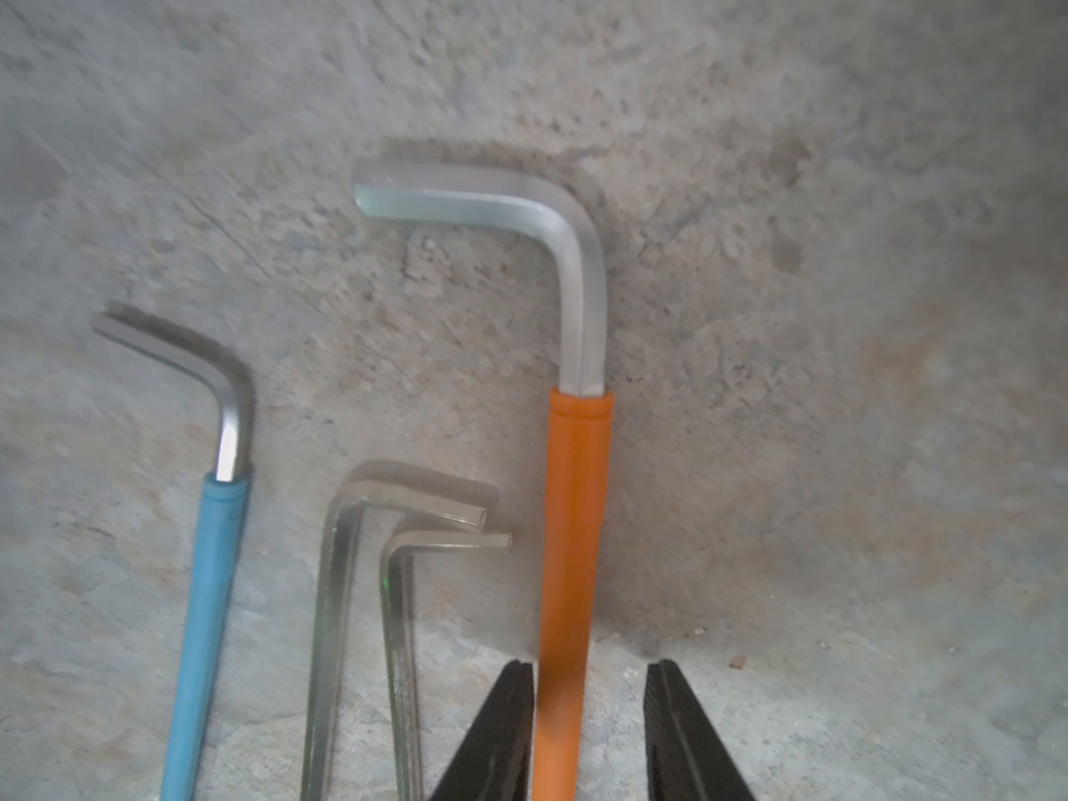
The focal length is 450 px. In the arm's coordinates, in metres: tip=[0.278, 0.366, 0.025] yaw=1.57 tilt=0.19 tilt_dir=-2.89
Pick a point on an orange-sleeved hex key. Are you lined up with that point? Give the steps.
Orange-sleeved hex key: at (401, 190)
Going straight down, the gripper lands at: (596, 667)
Offset right in the picture ≈ -0.033 m
Offset up in the picture ≈ 0.087 m
Picture right, in the arm's axes = (cos(yaw), sin(yaw)) = (cos(1.57), sin(1.57)) = (0.001, 1.000)
Picture up, in the arm's axes = (-sin(yaw), cos(yaw)) = (-1.000, 0.001)
Move = offset right × picture right + offset up × picture up = -0.033 × (0.001, 1.000) + 0.087 × (-1.000, 0.001) = (-0.087, -0.033) m
Target = tip + move = (0.278, 0.366) + (-0.087, -0.033) = (0.191, 0.333) m
Distance to move = √((-0.087)² + (-0.033)²) = 0.093 m
Lined up (within 0.02 m)? 0.093 ≥ 0.02, so no
